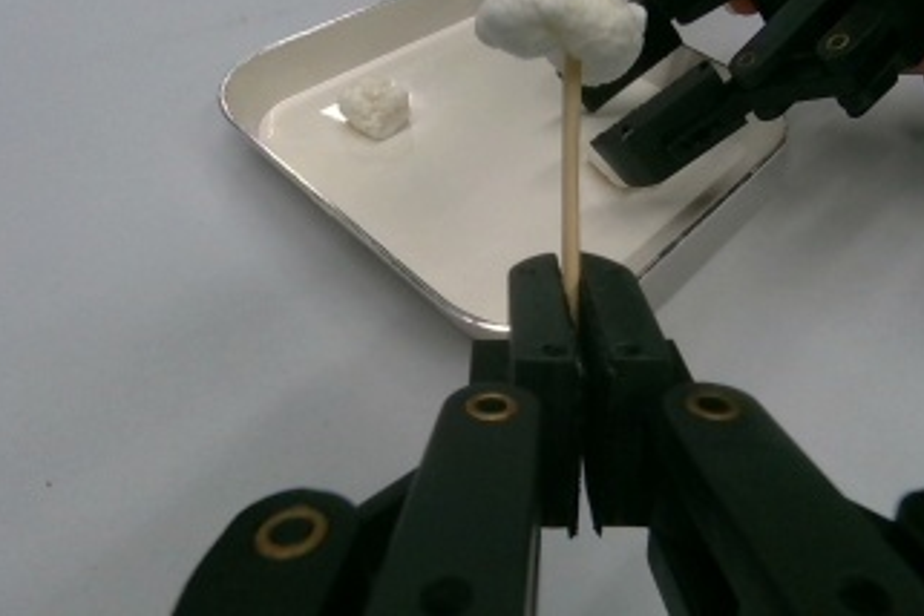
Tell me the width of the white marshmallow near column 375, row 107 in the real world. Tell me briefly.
Just about 0.8 inches.

